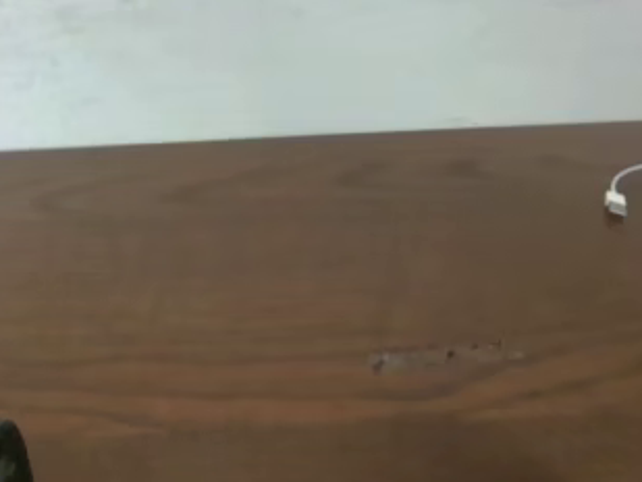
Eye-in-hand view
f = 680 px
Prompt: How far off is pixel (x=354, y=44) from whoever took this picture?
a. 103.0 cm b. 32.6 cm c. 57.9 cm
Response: c

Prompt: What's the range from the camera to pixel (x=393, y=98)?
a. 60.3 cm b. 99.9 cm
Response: a

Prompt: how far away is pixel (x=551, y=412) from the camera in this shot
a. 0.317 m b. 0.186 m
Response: a

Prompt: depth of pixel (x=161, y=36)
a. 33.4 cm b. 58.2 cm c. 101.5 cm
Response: b

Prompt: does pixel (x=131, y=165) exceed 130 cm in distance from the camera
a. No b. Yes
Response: a

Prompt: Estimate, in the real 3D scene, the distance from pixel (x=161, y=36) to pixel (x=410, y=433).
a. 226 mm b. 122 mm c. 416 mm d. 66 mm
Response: c

